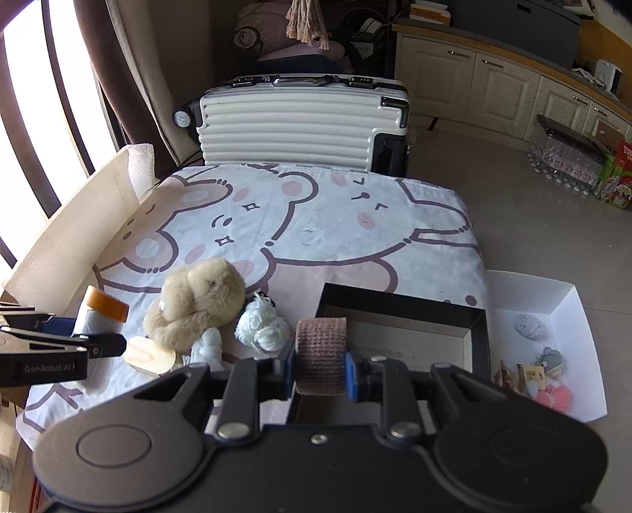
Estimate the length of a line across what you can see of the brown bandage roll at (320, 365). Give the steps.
Real span ~ 3.6 cm
Edges: (320, 317), (320, 395)
Span in the image = 395 - 317 = 78 px
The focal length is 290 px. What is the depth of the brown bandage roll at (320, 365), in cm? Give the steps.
Depth = focal length * real span / span in the image = 290 * 3.6 / 78 = 13.4 cm
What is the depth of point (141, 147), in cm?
51.4
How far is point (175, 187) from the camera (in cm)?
62.8
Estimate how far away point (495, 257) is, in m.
0.70
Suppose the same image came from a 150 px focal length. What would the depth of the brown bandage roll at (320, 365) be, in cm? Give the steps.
Depth = focal length * real span / span in the image = 150 * 3.6 / 78 = 6.9 cm
